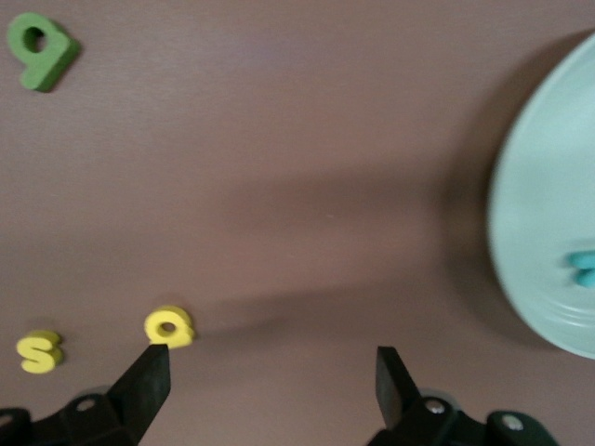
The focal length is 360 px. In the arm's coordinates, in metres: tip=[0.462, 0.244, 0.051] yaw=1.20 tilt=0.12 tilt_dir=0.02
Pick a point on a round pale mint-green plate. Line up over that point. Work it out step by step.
Round pale mint-green plate: at (542, 194)
Spot straight below the gripper: (276, 301)
Gap right in the picture ~ 0.153 m
Gap up in the picture ~ 0.065 m
Picture right, in the arm's axes = (cos(yaw), sin(yaw)) = (cos(1.20), sin(1.20)) = (0.362, 0.932)
Picture up, in the arm's axes = (-sin(yaw), cos(yaw)) = (-0.932, 0.362)
Move = gap right * picture right + gap up * picture up = 0.153 * (0.362, 0.932) + 0.065 * (-0.932, 0.362) = (-0.005, 0.166) m
Goal = tip + move = (0.462, 0.244) + (-0.005, 0.166) = (0.457, 0.410) m
Length of the move = sqrt((-0.005)**2 + 0.166**2) = 0.166 m
Already lined up (within 0.02 m)? 0.166 >= 0.02, so no
